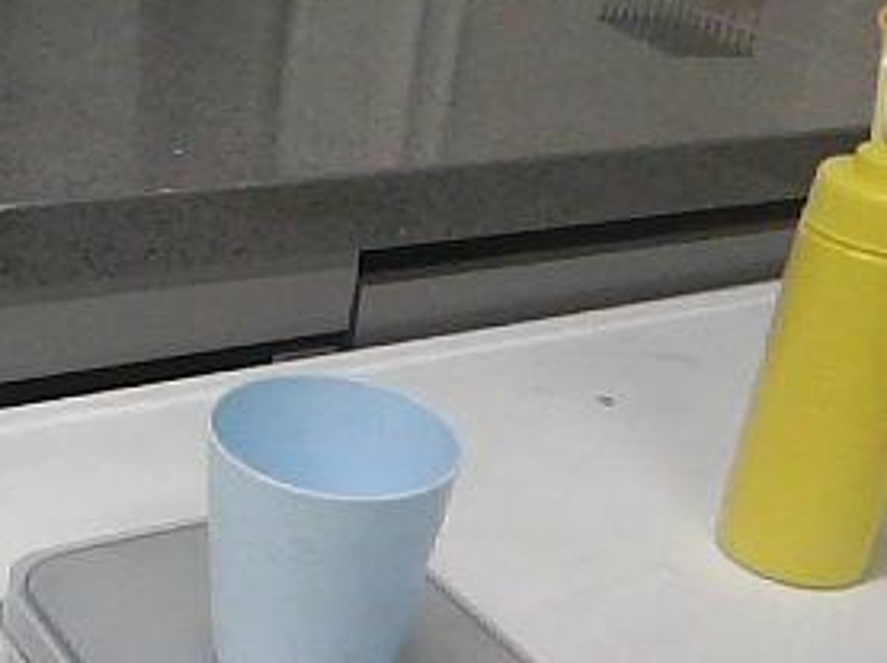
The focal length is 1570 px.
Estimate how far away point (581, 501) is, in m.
0.68
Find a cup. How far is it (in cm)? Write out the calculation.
Pixel: (315, 606)
Edge pixels: (209, 541), (430, 541)
Size in the image = 430 − 209 = 221 px
Real size ≈ 6.4 cm
Distance = focal length × real size / size in the image = 1570 × 6.4 / 221 = 45.5 cm
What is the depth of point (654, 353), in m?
0.84
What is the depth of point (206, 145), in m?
0.75
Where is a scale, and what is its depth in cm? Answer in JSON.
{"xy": [100, 619], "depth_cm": 50.1}
